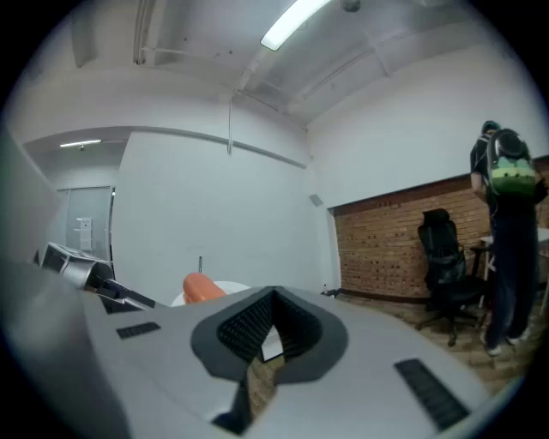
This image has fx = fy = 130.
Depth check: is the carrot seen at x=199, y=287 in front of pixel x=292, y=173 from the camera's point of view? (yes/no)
yes
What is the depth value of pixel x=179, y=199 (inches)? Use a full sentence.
From where the picture was taken, pixel x=179, y=199 is about 36.3 in away.
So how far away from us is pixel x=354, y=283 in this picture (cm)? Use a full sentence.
In this image, the depth of pixel x=354, y=283 is roughly 165.8 cm.
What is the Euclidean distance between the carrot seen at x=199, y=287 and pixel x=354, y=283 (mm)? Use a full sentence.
The carrot seen at x=199, y=287 and pixel x=354, y=283 are 2162 mm apart.
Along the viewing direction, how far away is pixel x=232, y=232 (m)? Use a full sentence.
From the lens, pixel x=232, y=232 is about 1.154 m away.
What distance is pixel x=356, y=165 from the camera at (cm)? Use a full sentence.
From the lens, pixel x=356, y=165 is about 148.6 cm away.
